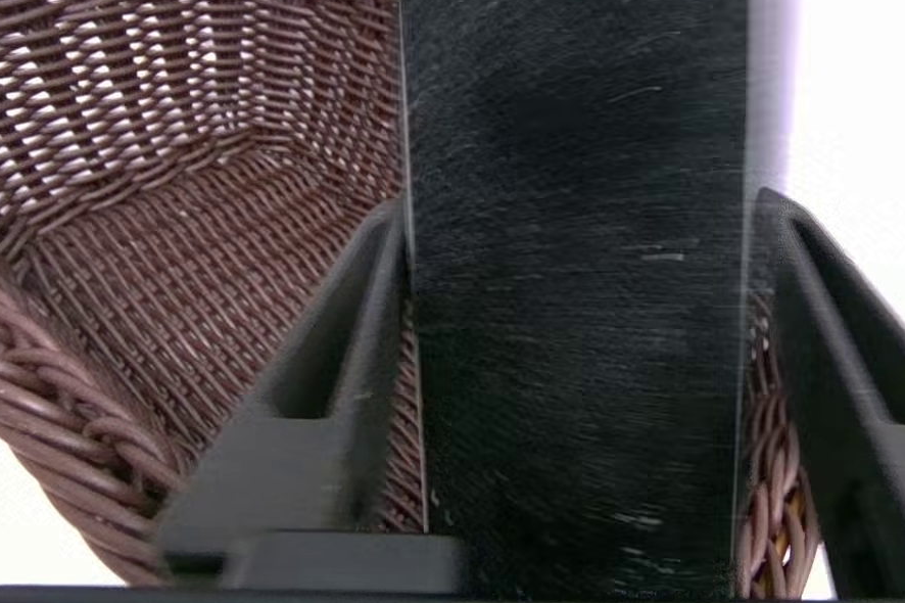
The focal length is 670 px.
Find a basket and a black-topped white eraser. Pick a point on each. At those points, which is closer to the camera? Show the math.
Basket: pixel (117, 179), depth ≈ 27.1 cm
Black-topped white eraser: pixel (579, 209), depth ≈ 9.0 cm
Depths: 9.0 < 27.1
Closer to the camera: black-topped white eraser
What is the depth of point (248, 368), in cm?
23.2
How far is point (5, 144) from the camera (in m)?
0.232
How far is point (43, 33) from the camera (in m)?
0.230
